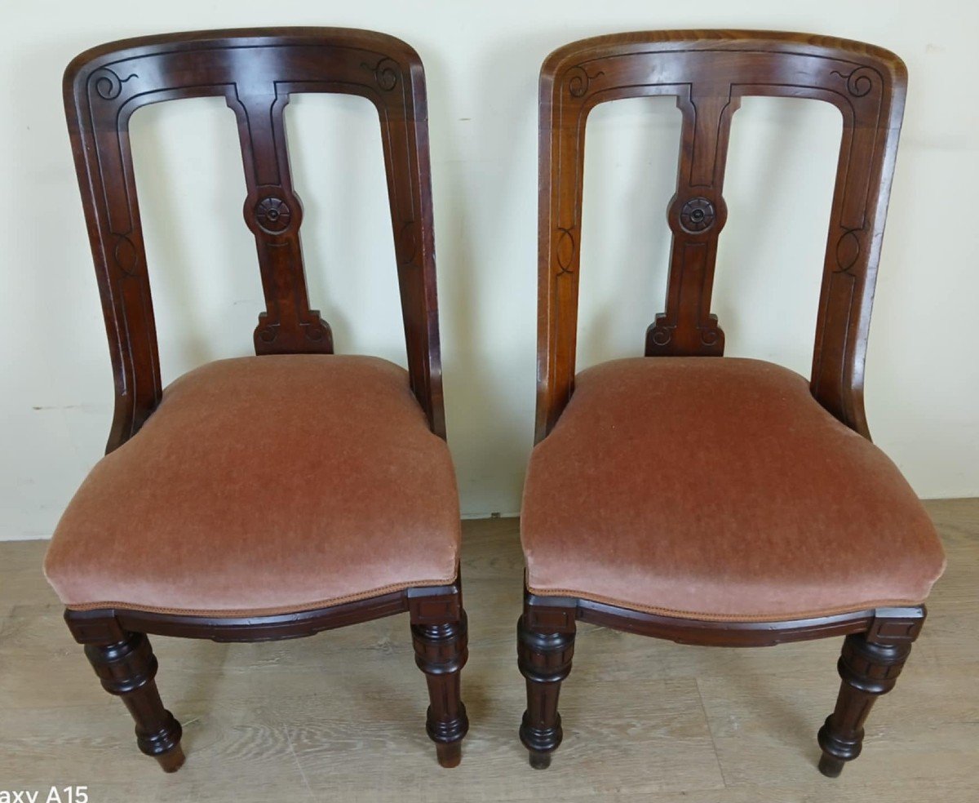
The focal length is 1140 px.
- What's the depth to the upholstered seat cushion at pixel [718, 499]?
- 1.28 m
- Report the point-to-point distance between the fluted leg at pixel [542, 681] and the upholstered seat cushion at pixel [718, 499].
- 0.32 m
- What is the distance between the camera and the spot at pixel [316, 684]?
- 1.64 m
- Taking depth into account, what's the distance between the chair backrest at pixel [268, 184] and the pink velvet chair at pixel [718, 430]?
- 0.65 m
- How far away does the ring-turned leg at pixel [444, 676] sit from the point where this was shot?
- 1.41 m
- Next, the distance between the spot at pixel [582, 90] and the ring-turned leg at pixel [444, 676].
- 0.74 m
